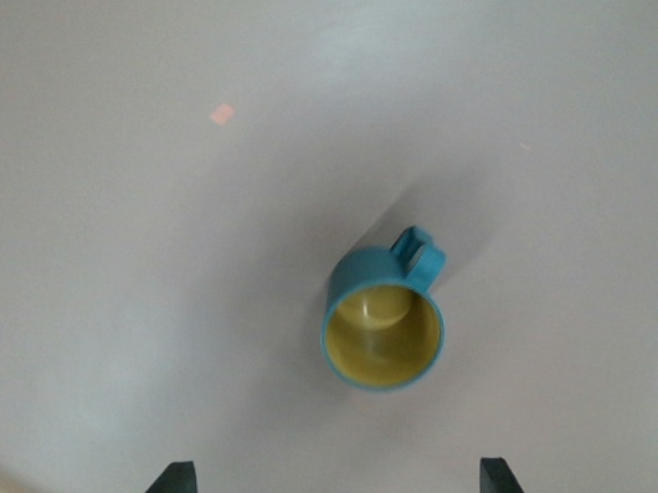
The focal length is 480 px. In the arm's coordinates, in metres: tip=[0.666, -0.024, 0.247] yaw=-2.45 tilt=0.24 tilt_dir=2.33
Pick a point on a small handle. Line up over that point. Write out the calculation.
Small handle: at (421, 258)
Going straight down, the gripper lands at: (348, 281)
Offset right in the picture ~ 0.050 m
Offset up in the picture ~ 0.018 m
Picture right, in the arm's axes = (cos(yaw), sin(yaw)) = (cos(-2.45), sin(-2.45)) = (-0.770, -0.638)
Picture up, in the arm's axes = (-sin(yaw), cos(yaw)) = (0.638, -0.770)
Move = offset right * picture right + offset up * picture up = 0.050 * (-0.770, -0.638) + 0.018 * (0.638, -0.770) = (-0.027, -0.046) m
Target = tip + move = (0.666, -0.024) + (-0.027, -0.046) = (0.639, -0.070) m
Distance to move = sqrt((-0.027)**2 + (-0.046)**2) = 0.053 m
Lined up to begin with (within 0.02 m)? 0.053 >= 0.02, so no
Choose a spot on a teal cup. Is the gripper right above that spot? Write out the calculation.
Teal cup: at (383, 333)
Going straight down, the gripper lands at: (348, 281)
Offset right in the picture ~ 0.027 m
Offset up in the picture ~ -0.066 m
Picture right, in the arm's axes = (cos(yaw), sin(yaw)) = (cos(-2.45), sin(-2.45)) = (-0.770, -0.638)
Picture up, in the arm's axes = (-sin(yaw), cos(yaw)) = (0.638, -0.770)
Move = offset right * picture right + offset up * picture up = 0.027 * (-0.770, -0.638) + (-0.066) * (0.638, -0.770) = (-0.063, 0.034) m
Target = tip + move = (0.666, -0.024) + (-0.063, 0.034) = (0.603, 0.010) m
Distance to move = sqrt((-0.063)**2 + 0.034**2) = 0.072 m
Lined up (within 0.02 m)? 0.072 >= 0.02, so no
